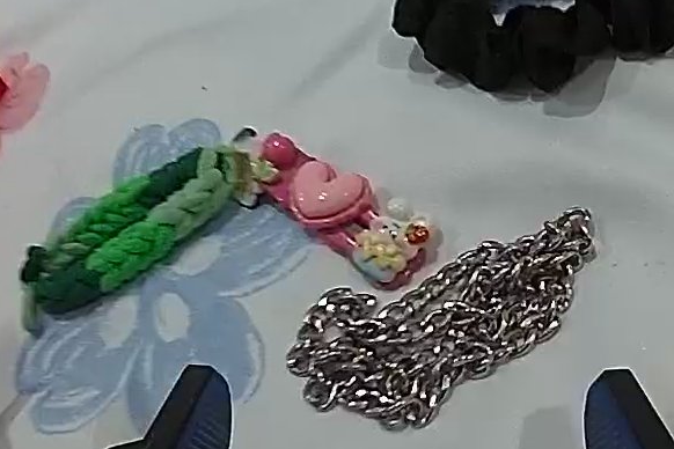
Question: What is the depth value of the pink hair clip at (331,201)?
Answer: 18.0 cm

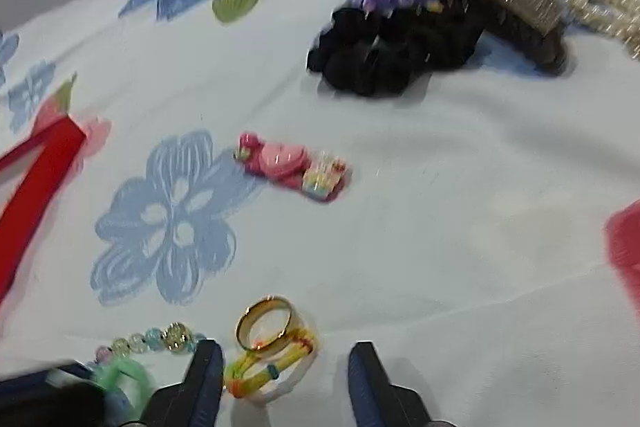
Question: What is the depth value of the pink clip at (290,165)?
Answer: 18.3 cm

